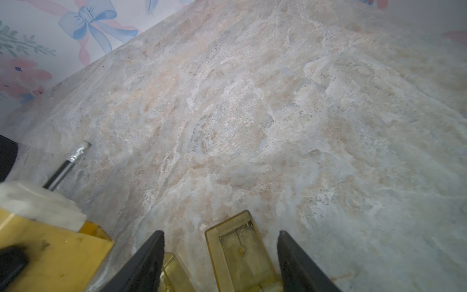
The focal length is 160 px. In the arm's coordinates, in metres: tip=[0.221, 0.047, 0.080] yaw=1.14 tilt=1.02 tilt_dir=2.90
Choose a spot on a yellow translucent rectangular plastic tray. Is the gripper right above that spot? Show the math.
Yellow translucent rectangular plastic tray: at (237, 252)
Spot straight below the gripper: (246, 243)
Error right in the image ≈ -0.010 m
Error up in the image ≈ -0.008 m
Image right, in the arm's axes = (cos(yaw), sin(yaw)) = (cos(1.14), sin(1.14)) = (0.418, 0.909)
Image up, in the arm's axes = (-sin(yaw), cos(yaw)) = (-0.909, 0.418)
Move = error right * image right + error up * image up = -0.010 * (0.418, 0.909) + (-0.008) * (-0.909, 0.418) = (0.003, -0.012) m
Goal = tip + move = (0.221, 0.047) + (0.003, -0.012) = (0.224, 0.035) m
Distance to move = sqrt(0.003^2 + (-0.012)^2) = 0.012 m
Lined up (within 0.02 m)? 0.012 < 0.02, so yes
